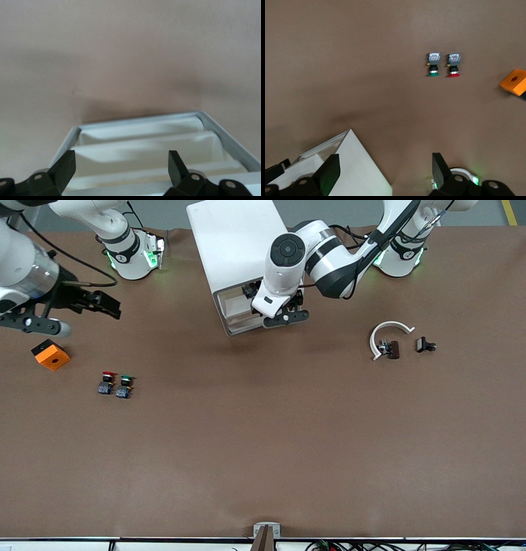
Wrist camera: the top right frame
What up/down adjustment of the end effector, in its own frame, centers it on the green-capped button at (x=433, y=64), in cm? Answer: 13.0 cm up.
How far away from the viewer does the green-capped button at (x=433, y=64) sit, in cm? Answer: 53.4 cm.
How far does the green-capped button at (x=433, y=64) sit to either side of the jaws, in cm? Answer: 13.9 cm right.
